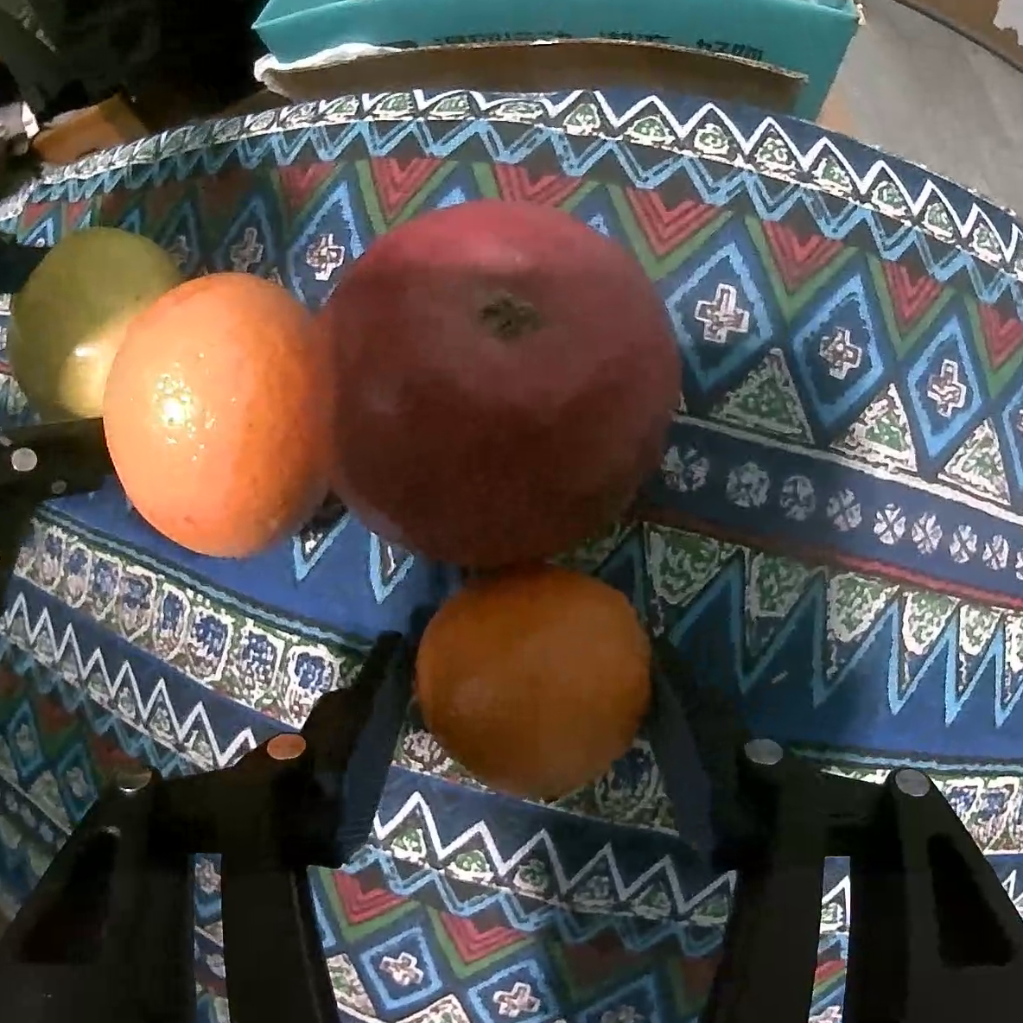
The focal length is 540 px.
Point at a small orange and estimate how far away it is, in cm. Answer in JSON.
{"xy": [533, 677], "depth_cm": 8.6}
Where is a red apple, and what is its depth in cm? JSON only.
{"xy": [498, 379], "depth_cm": 7.2}
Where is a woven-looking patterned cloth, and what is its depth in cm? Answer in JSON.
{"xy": [930, 440], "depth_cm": 11.2}
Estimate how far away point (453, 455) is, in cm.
7.6
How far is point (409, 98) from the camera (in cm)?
11.8
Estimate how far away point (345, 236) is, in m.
0.129
